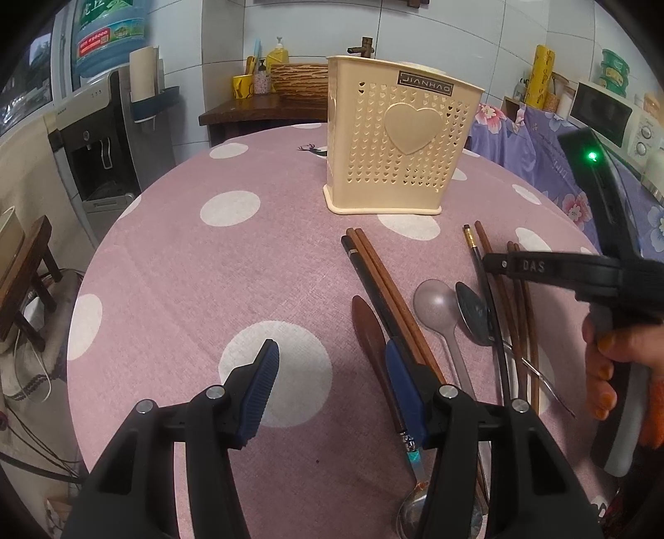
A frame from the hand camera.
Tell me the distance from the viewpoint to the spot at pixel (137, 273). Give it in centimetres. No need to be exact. Approx. 18 cm
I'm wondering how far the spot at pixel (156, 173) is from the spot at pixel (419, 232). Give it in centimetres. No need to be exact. Approx. 88 cm
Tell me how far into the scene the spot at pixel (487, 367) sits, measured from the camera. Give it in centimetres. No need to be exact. Approx. 15 cm
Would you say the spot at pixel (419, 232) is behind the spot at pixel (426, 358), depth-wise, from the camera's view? Yes
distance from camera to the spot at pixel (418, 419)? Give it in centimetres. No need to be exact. Approx. 7 cm
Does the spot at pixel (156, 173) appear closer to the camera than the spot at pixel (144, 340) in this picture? No
